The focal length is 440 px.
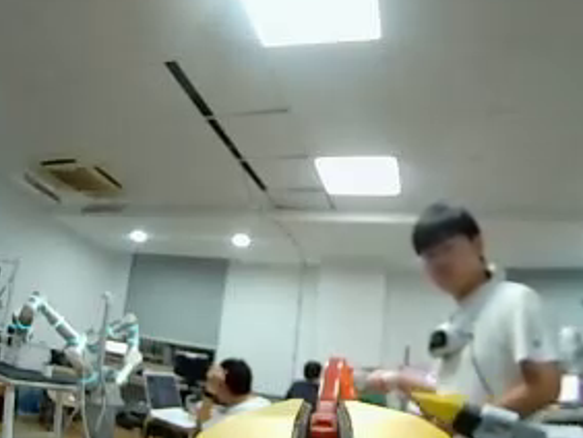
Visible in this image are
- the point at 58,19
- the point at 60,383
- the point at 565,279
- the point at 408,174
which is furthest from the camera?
the point at 565,279

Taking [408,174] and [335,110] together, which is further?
[408,174]

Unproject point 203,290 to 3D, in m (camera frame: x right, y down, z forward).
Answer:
(-1.123, 0.904, 5.455)

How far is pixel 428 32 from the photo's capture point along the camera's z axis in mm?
1874

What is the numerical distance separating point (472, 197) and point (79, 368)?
10.766 ft

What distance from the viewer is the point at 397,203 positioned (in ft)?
12.538

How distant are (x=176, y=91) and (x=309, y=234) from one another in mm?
2370

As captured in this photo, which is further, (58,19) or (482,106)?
(482,106)

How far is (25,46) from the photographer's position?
2.154 meters

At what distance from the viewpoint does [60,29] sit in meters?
2.030

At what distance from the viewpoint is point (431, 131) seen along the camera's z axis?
8.827 ft

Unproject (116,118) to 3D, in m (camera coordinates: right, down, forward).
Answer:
(-1.266, -0.712, 2.925)

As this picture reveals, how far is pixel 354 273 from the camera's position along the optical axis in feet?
16.633

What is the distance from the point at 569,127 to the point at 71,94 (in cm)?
329.4

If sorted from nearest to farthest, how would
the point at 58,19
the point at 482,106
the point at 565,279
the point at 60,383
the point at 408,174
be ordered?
1. the point at 58,19
2. the point at 482,106
3. the point at 60,383
4. the point at 408,174
5. the point at 565,279

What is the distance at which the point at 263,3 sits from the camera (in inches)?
69.65

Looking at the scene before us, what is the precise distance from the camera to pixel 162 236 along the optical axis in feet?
16.343

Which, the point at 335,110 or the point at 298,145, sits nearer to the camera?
the point at 335,110

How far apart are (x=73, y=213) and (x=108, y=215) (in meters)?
0.522

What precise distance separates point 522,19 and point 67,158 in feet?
11.980

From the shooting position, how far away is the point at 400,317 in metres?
4.799

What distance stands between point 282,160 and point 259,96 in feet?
2.646

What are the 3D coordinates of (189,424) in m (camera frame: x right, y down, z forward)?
(-0.584, 1.132, 2.194)
